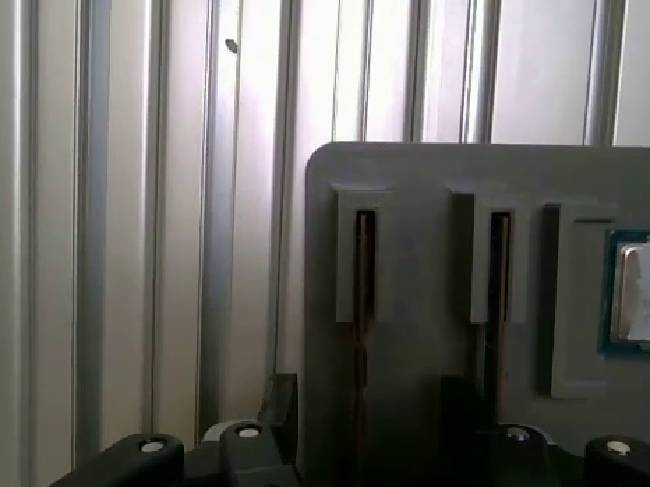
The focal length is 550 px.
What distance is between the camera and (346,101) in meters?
0.17

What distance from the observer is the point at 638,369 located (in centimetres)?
17.1

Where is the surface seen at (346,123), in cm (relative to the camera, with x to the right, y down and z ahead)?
(0.7, -3.7, 17.1)

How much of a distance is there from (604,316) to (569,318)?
0.40 inches

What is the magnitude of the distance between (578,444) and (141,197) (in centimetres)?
15.8

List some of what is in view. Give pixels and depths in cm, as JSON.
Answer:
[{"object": "grey holder block", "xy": [441, 184], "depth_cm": 16.3}, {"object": "ram", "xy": [364, 303], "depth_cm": 15.2}]

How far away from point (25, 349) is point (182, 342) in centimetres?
5.0

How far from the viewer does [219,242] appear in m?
0.17

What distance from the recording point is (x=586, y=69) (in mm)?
170

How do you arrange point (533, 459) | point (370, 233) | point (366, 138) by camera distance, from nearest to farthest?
point (533, 459) → point (370, 233) → point (366, 138)

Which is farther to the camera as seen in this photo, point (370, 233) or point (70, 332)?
point (70, 332)

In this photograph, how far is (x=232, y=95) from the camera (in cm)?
17.0

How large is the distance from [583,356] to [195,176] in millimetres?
130

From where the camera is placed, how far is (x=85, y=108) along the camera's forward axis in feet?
0.56

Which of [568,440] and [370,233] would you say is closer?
[370,233]

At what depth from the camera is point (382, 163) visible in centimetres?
16.3

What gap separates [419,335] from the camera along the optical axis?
0.17 m

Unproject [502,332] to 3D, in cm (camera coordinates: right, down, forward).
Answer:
(5.2, 2.6, 16.0)
